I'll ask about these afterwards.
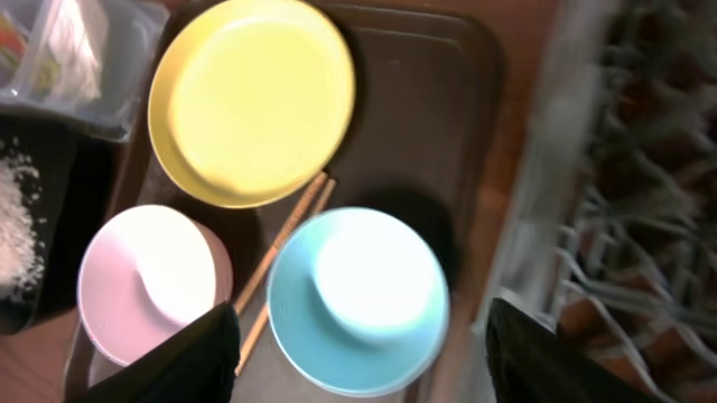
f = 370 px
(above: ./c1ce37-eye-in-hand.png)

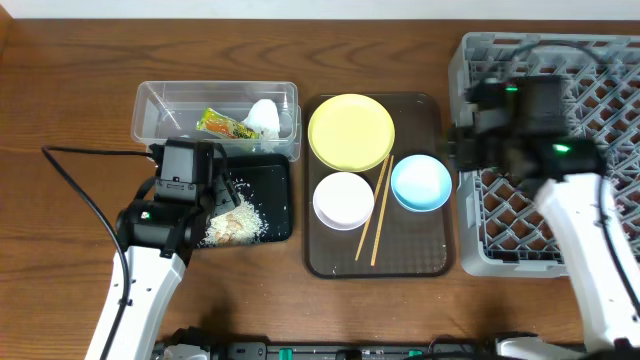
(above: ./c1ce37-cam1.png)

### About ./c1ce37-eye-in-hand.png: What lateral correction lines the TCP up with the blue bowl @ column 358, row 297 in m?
0.002 metres to the right

